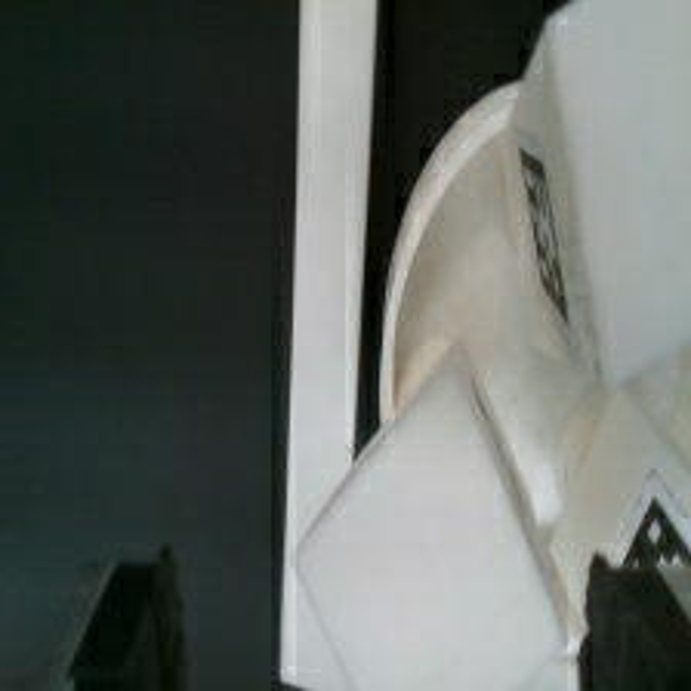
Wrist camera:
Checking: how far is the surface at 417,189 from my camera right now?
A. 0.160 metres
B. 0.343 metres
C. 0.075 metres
A. 0.160 metres

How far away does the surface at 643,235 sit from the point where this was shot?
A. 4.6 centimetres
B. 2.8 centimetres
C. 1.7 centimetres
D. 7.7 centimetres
D. 7.7 centimetres

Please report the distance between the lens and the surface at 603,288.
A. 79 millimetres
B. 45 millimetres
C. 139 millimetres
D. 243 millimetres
A. 79 millimetres

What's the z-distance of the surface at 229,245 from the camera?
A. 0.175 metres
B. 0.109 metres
A. 0.175 metres

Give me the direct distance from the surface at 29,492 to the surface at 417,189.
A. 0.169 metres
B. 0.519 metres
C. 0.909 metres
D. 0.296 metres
A. 0.169 metres

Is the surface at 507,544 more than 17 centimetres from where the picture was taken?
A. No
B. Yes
A. No

